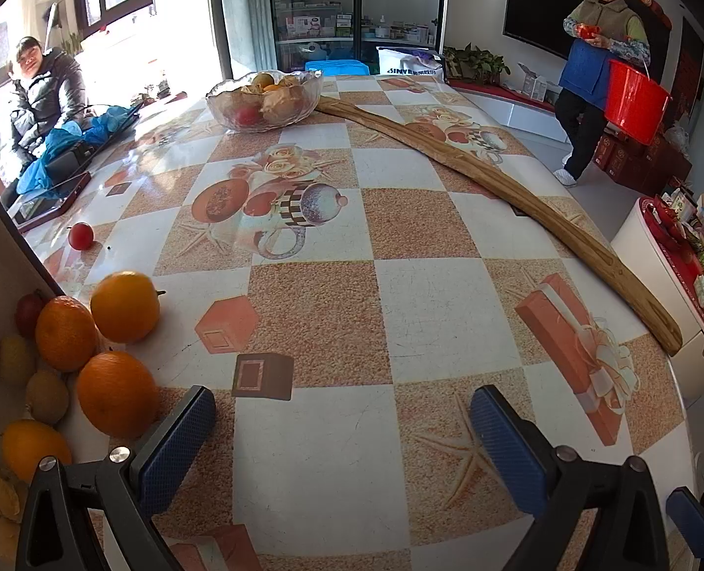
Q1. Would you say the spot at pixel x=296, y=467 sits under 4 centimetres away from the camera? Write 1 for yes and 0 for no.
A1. 0

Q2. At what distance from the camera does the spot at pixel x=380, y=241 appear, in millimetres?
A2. 164 millimetres, roughly.

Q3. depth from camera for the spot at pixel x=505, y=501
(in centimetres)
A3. Depth: 8.2 centimetres.

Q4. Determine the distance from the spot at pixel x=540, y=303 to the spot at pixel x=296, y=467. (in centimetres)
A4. Straight line: 14.2 centimetres.

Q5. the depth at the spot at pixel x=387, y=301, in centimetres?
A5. Depth: 13.9 centimetres.

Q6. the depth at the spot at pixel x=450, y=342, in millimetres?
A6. The camera is 126 millimetres from the spot at pixel x=450, y=342.

